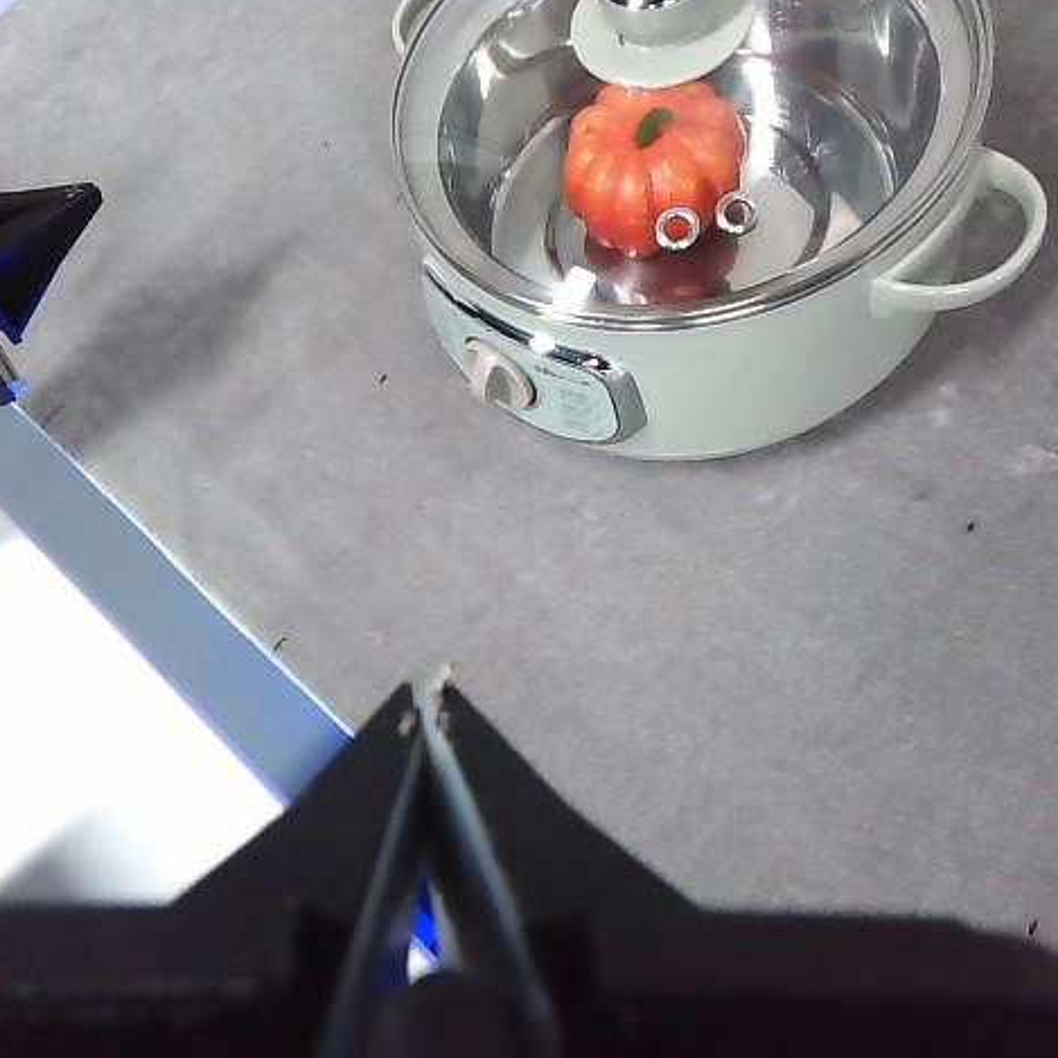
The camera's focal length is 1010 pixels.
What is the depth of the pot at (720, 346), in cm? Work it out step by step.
Physical size ≈ 24.1 cm
Edge pixels: (413, 217), (1045, 217)
Size in pixels = 1045 - 413 = 632 px
Distance from the camera = focal length · physical size / size in pixels = 1010 · 24.1 / 632 = 38.5 cm
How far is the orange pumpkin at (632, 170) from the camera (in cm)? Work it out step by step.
Physical size ≈ 7.8 cm
Edge pixels: (564, 174), (740, 165)
Size in pixels = √((740 - 564)² + (174 - 165)²) = 176 px
Distance from the camera = focal length · physical size / size in pixels = 1010 · 7.8 / 176 = 44.8 cm
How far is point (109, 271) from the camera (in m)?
0.651
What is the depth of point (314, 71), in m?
0.672
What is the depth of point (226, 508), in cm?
55.9
